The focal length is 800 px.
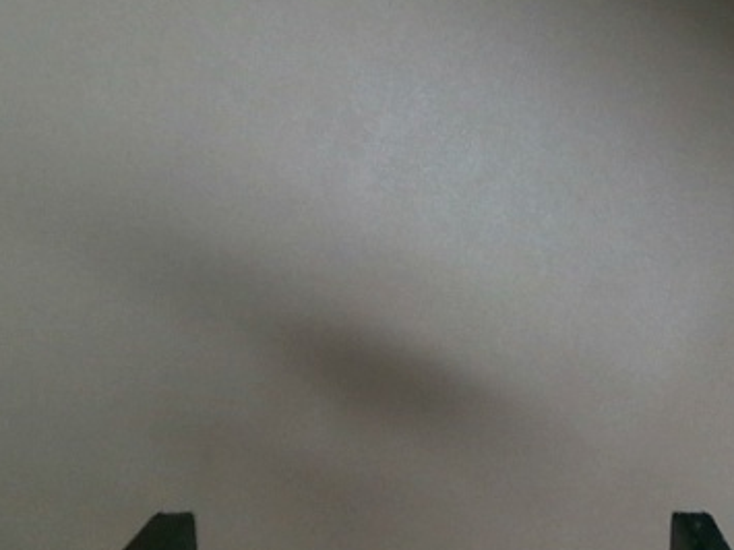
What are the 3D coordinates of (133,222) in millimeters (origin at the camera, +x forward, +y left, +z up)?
(394, 108, 25)

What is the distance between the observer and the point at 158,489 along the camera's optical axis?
402 mm

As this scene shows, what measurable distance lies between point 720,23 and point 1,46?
1.132ft

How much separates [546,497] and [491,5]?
0.244 m

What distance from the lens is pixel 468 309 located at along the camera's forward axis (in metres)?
0.390

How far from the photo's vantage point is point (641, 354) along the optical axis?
1.276 ft

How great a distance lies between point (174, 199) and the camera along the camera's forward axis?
1.287ft

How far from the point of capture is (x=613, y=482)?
1.293 ft

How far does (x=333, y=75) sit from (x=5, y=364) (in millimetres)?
203

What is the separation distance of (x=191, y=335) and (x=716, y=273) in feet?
0.850

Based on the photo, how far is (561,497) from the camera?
396mm

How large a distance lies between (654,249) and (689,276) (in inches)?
0.90

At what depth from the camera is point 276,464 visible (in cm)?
39.9

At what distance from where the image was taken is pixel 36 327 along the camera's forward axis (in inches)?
15.71

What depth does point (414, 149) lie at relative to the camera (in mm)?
386

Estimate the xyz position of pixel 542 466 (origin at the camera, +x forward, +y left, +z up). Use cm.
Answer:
(39.5, -8.7, -9.5)

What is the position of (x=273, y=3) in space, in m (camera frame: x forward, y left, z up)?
(0.384, 0.044, 0.129)

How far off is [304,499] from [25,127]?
218mm
